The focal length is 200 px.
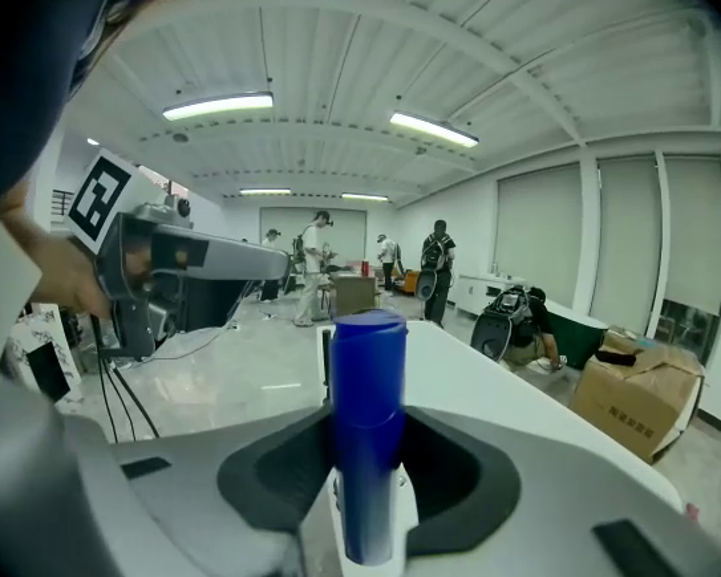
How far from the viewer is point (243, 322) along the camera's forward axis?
3.027 m

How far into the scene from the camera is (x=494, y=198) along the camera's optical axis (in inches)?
126.39

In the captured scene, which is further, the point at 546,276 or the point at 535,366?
the point at 546,276

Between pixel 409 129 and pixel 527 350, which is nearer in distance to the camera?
pixel 527 350

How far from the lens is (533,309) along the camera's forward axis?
1300mm

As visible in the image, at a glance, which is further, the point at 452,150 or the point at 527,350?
the point at 452,150

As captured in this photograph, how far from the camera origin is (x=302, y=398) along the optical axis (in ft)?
4.565

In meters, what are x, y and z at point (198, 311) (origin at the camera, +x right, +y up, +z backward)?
(-0.138, -0.017, -0.145)

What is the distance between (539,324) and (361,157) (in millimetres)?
3976

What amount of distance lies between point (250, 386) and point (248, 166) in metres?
4.320

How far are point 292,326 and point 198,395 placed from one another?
175.2 centimetres

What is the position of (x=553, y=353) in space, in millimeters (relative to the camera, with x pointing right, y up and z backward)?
(1586, -503, -1202)

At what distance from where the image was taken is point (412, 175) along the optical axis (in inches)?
173.76

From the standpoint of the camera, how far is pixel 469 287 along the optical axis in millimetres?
3287

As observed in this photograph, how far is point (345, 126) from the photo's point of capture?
262.0 cm

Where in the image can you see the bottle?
[367,414]

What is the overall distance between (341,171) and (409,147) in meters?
1.921

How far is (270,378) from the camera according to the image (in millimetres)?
1613
